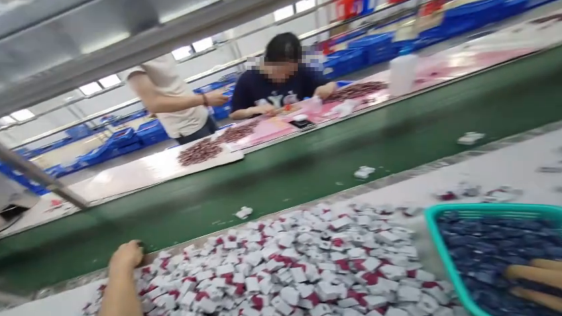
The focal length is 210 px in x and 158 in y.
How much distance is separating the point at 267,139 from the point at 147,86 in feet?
2.075

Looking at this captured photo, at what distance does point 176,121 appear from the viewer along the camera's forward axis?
120.7 cm

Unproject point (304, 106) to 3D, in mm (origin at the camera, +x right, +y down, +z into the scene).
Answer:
(88, -299, 1100)

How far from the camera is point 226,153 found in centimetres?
85.4

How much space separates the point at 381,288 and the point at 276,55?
113.4 cm

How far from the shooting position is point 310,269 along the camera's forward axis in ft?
0.950

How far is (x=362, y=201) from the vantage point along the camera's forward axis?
1.598 feet

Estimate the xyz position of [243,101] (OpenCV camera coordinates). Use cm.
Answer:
(-21.4, -40.1, 124.4)

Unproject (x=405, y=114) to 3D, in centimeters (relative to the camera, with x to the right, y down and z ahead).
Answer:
(39.1, -17.3, 88.6)

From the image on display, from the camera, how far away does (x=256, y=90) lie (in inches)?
49.50

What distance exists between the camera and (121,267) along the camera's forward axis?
0.978 ft

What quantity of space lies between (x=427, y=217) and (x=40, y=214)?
1.434 meters

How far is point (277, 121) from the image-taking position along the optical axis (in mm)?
1084

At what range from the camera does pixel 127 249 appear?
37.4cm

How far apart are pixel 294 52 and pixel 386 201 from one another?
95.0cm

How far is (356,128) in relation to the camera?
85.6cm
